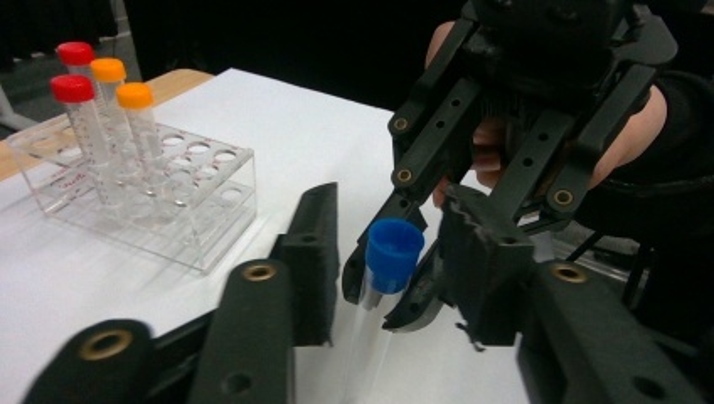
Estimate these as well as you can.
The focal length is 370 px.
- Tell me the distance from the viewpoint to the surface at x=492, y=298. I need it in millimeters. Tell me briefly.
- From the viewpoint of this photo, the surface at x=492, y=298 is 75mm away.
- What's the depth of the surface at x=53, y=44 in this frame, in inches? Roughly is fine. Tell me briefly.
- The distance from the camera to the surface at x=53, y=44 is 76in.
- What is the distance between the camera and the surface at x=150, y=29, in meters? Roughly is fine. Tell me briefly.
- The surface at x=150, y=29 sits 1.29m from the camera.
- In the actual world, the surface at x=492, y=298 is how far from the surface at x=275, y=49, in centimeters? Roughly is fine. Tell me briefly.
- The surface at x=492, y=298 and the surface at x=275, y=49 sit about 116cm from each other.
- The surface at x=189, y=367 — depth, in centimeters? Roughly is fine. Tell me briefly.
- The distance from the camera to the surface at x=189, y=367 is 6cm.
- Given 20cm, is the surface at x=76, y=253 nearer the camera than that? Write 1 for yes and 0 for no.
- 0
